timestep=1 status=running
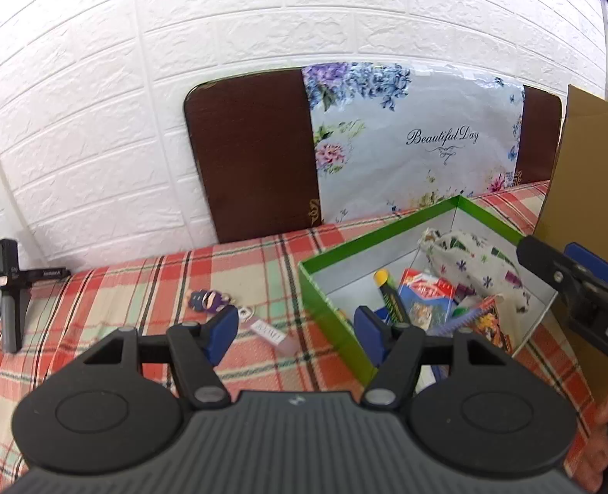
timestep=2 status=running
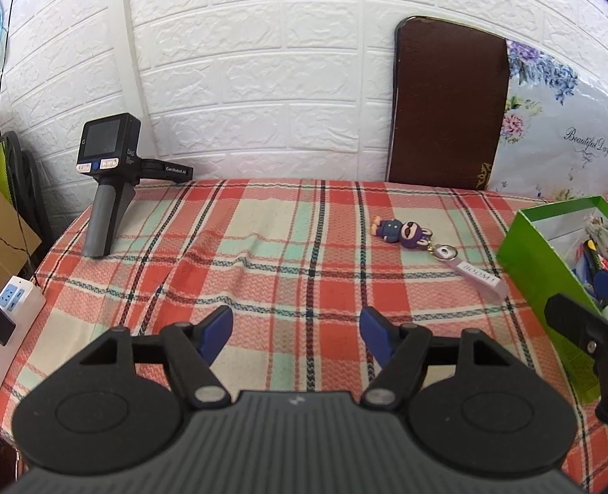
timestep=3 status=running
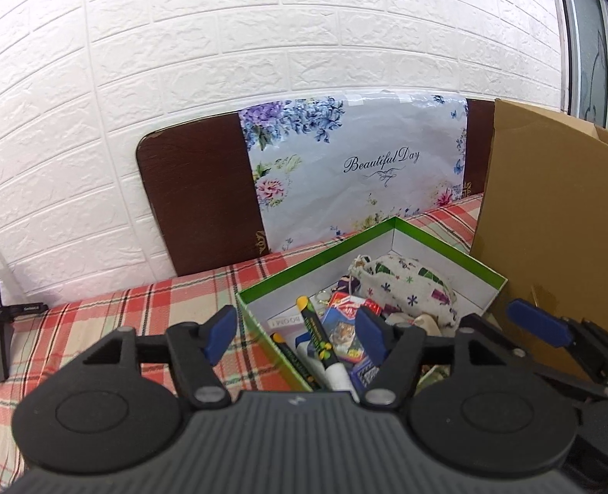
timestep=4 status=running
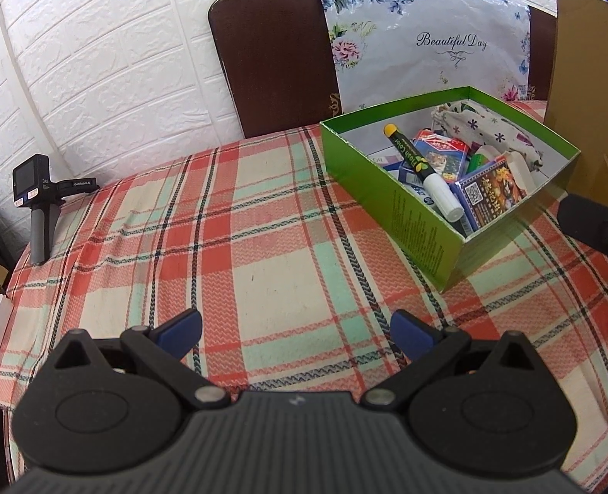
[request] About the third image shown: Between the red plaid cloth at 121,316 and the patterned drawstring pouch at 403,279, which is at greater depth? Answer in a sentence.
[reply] My answer is the red plaid cloth.
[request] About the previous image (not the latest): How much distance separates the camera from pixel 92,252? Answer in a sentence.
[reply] The camera is 416 millimeters from pixel 92,252.
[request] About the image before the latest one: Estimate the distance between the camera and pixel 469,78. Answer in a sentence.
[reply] Pixel 469,78 sits about 498 millimeters away.
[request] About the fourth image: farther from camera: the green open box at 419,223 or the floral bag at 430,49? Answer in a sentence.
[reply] I think the floral bag.
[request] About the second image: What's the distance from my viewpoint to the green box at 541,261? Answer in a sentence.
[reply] Its depth is about 210 millimeters.
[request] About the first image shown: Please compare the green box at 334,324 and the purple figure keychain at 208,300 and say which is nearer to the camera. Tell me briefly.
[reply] The green box, by the look of it.
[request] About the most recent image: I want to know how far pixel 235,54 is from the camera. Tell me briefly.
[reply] Around 363 millimeters.
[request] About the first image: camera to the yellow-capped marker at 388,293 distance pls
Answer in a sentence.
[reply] I'd say 260 millimeters.
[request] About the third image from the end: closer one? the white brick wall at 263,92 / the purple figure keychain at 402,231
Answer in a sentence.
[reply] The purple figure keychain is nearer the lens.
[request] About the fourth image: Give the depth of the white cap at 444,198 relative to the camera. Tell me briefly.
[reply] 202 millimeters from the camera.
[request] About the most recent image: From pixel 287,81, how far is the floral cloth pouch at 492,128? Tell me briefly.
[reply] Straight line: 315 millimeters.
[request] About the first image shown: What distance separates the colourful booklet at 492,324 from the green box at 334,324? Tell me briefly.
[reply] Looks like 153 millimeters.
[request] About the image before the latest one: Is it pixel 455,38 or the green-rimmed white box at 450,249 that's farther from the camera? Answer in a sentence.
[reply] The more distant is pixel 455,38.
